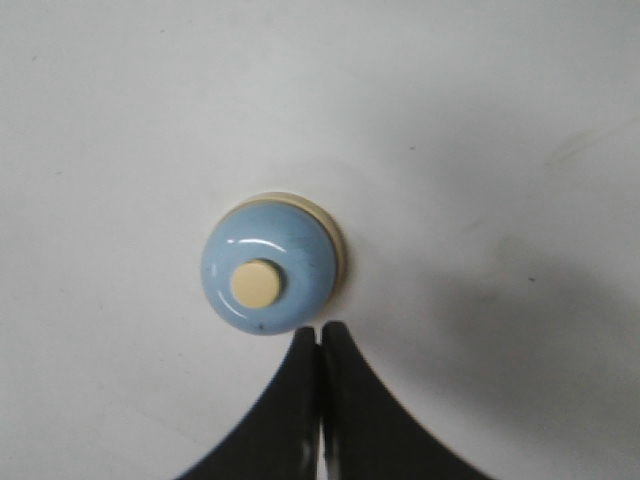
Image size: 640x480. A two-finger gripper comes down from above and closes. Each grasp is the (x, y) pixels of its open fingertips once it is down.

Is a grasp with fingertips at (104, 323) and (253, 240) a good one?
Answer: No

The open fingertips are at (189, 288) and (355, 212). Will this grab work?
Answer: Yes

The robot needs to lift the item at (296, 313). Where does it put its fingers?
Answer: [[205, 204], [345, 315]]

